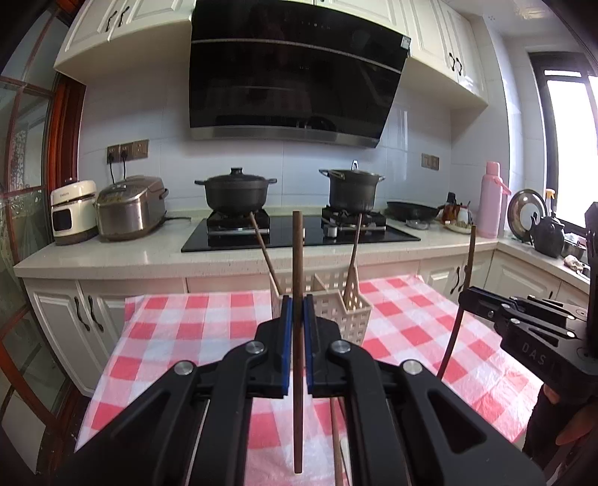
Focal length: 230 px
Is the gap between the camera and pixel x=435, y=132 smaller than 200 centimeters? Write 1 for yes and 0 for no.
1
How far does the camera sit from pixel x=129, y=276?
47.9 centimeters.
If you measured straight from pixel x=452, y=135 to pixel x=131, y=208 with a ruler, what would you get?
192.0 centimeters.
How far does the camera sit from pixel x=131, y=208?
62.6 centimeters.
